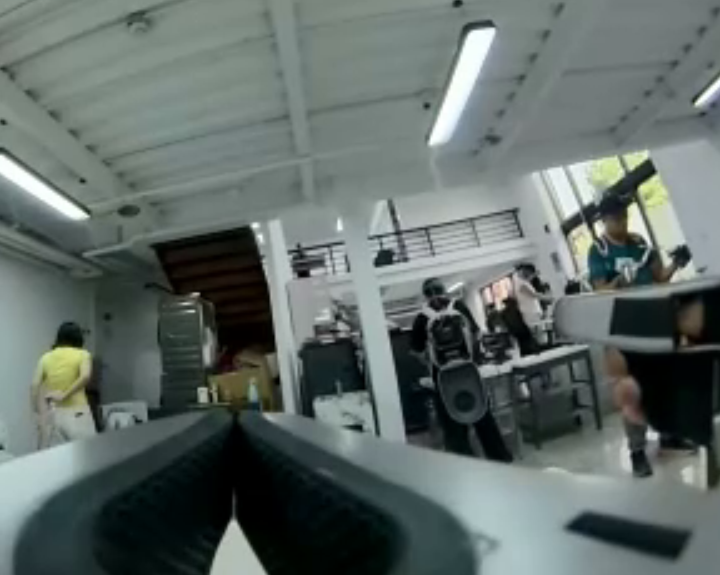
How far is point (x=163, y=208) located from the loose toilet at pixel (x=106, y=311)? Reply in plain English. I can't spot any loose toilet.
What's the depth to point (x=121, y=231)? Reply in plain English. Maybe 3.76 m.
Do you have the hall in sight? Yes or no? Yes
